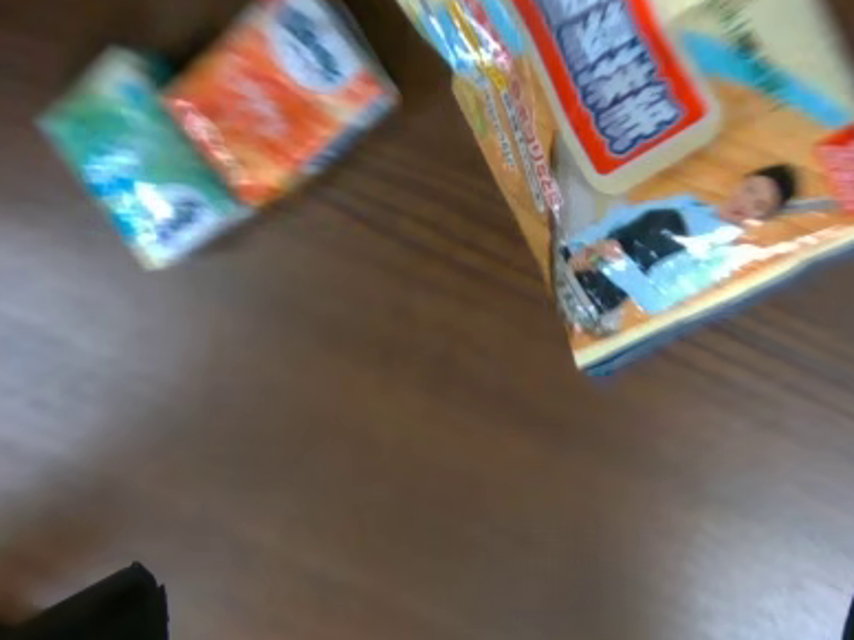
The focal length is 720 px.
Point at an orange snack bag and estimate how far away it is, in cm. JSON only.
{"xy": [285, 89], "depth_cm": 26.7}
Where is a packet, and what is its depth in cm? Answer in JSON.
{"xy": [676, 128], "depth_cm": 24.4}
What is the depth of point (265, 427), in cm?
34.6
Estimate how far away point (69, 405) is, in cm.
36.6
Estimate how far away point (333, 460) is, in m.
0.343
